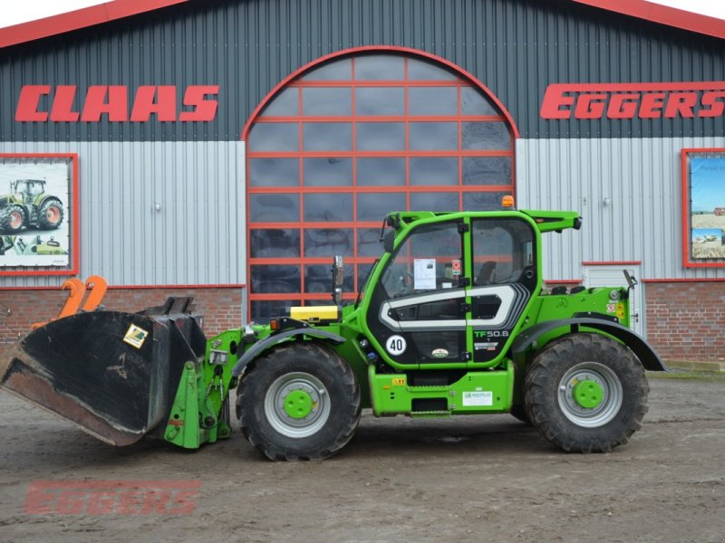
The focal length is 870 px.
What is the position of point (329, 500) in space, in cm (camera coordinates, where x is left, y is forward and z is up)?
(26, 686, -180)

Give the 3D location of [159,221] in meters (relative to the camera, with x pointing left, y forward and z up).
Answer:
(4.31, 18.58, 1.07)

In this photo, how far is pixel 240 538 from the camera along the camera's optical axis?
19.2 feet

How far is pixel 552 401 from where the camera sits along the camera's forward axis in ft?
27.5

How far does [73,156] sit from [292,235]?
16.1 feet

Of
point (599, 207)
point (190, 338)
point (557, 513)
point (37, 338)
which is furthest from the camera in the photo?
point (599, 207)

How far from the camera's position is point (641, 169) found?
61.8ft

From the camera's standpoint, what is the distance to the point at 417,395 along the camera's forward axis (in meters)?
8.50

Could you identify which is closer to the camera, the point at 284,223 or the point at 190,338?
the point at 190,338

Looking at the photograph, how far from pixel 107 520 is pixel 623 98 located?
15.6 m

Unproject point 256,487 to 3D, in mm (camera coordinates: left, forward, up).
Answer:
(895, 7348, -1817)

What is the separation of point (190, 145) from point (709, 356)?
12054 millimetres

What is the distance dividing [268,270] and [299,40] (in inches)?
198

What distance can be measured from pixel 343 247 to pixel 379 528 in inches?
513

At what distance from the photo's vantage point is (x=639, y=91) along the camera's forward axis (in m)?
18.9

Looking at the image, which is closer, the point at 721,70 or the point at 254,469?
the point at 254,469

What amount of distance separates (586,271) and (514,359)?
10442mm

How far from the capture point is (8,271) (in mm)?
18297

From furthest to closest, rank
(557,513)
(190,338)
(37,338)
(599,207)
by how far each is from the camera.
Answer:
(599,207), (190,338), (37,338), (557,513)

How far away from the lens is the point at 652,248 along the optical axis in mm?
18781

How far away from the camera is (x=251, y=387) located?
27.3ft

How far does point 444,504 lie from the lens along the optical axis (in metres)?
6.71
